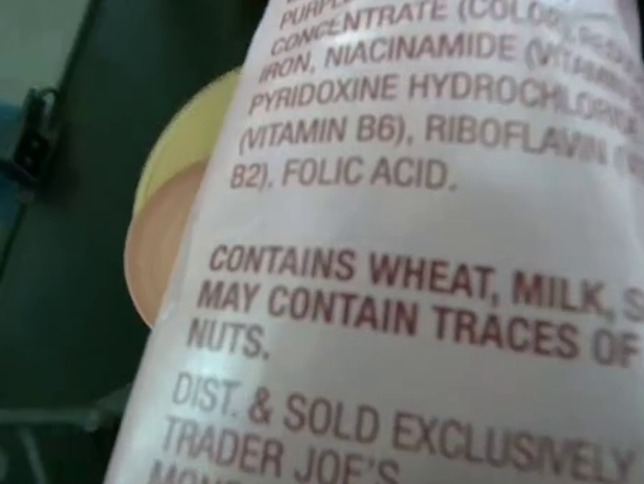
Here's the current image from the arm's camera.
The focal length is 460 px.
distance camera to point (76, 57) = 47.3cm
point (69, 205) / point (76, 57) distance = 17.2cm
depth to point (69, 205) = 42.3cm
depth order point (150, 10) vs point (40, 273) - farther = point (150, 10)
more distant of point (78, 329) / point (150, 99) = point (150, 99)
